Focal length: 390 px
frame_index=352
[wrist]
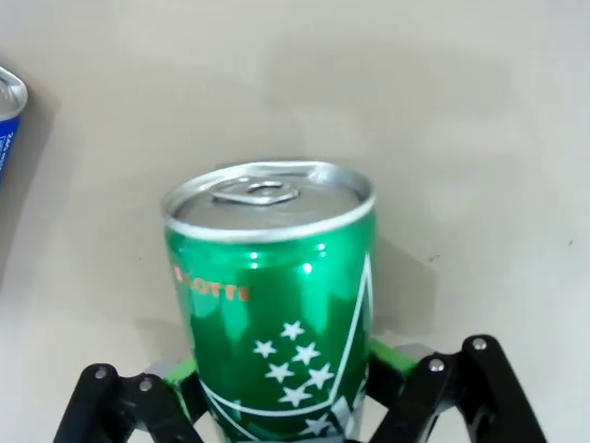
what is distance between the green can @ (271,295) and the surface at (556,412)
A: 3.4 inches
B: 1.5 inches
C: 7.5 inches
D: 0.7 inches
C
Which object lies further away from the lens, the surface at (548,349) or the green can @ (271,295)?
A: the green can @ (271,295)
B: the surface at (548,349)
B
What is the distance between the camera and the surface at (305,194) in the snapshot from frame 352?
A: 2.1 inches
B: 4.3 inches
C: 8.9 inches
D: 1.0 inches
B
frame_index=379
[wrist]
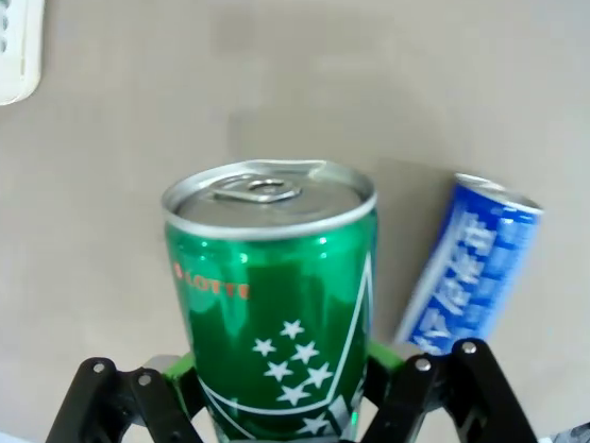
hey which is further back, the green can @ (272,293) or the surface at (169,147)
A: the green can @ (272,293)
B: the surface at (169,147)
B
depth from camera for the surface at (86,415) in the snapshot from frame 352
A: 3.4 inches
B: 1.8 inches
A
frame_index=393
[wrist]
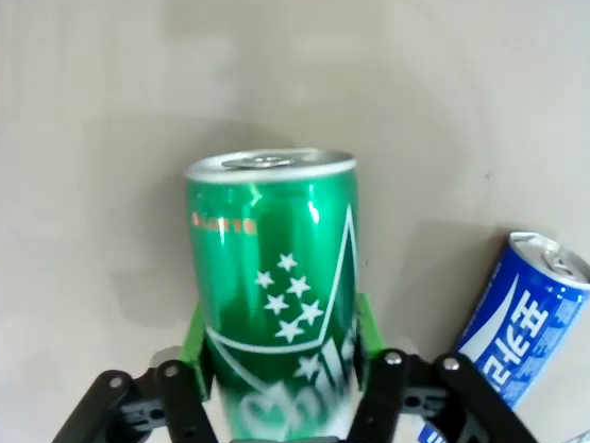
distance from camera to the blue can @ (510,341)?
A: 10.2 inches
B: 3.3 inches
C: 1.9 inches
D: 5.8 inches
D
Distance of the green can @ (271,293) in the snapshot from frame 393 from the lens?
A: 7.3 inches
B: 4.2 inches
B
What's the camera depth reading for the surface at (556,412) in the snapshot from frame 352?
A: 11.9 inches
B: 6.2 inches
B
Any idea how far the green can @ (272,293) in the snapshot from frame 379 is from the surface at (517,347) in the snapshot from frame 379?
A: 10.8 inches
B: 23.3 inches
A
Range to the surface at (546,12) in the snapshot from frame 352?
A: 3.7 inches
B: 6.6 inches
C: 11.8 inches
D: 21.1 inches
A
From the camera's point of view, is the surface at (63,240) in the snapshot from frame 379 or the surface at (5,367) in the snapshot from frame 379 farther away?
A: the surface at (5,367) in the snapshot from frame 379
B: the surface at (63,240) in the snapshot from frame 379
A
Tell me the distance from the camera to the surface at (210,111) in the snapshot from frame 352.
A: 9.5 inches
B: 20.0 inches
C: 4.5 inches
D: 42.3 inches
C
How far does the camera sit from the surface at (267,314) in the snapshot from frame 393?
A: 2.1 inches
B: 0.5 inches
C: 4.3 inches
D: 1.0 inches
C
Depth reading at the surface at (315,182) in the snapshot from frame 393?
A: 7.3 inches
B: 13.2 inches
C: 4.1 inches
C
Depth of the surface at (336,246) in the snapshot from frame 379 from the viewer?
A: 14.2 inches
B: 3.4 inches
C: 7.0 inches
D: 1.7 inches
B
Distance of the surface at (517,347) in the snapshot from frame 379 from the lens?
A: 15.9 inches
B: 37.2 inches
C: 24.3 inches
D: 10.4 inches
D
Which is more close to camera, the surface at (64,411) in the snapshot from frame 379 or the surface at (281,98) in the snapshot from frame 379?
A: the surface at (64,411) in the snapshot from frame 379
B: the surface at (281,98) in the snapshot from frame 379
A
